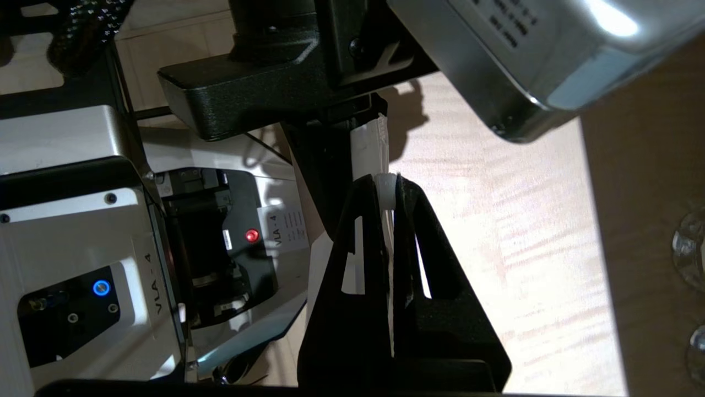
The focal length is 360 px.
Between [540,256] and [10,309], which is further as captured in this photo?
[540,256]

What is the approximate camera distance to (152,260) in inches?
14.48

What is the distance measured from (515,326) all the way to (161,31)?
1137 mm

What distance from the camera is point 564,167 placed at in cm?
25.9

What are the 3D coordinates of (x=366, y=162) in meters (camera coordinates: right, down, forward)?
(0.004, -0.014, 0.135)

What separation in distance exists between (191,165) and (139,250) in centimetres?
43.4

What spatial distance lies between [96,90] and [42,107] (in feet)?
0.170

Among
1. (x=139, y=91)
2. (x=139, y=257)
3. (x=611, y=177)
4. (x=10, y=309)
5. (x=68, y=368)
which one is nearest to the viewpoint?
(x=10, y=309)

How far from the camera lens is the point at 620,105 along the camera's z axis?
10.37 inches

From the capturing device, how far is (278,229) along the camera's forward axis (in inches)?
29.55

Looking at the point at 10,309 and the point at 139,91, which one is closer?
the point at 10,309

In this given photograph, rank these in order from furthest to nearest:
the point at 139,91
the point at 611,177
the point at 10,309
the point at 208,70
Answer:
the point at 139,91 → the point at 611,177 → the point at 10,309 → the point at 208,70

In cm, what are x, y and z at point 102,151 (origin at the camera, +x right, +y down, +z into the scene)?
(-25.2, -4.8, 34.9)

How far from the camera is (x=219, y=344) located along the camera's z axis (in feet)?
2.447

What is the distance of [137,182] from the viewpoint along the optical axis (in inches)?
14.87

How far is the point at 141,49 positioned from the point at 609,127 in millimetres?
1129

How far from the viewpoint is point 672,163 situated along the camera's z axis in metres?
0.268

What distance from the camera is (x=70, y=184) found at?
350 mm

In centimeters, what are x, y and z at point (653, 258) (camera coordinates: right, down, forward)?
(22.8, 4.5, 26.7)

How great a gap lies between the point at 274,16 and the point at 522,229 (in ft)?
0.735

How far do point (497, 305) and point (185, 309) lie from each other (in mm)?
327

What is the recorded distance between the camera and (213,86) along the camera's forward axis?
90mm

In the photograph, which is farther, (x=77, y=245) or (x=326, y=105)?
(x=77, y=245)
